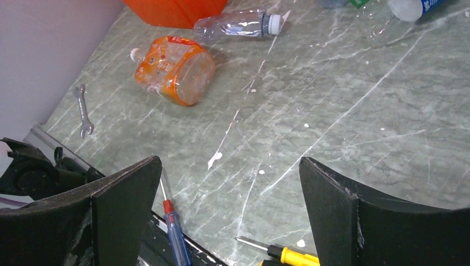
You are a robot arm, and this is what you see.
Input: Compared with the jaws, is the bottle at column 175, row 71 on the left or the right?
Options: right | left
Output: left
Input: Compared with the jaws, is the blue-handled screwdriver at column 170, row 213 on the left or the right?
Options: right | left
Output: left
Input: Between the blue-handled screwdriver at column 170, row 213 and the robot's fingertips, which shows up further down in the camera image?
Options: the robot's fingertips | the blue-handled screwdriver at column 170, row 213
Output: the blue-handled screwdriver at column 170, row 213
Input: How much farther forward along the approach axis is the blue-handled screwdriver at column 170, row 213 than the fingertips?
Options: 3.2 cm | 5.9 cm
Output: 5.9 cm
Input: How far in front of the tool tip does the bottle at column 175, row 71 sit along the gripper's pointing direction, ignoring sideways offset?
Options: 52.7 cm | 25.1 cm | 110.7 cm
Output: 25.1 cm
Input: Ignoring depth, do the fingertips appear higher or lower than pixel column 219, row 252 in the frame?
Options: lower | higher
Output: higher
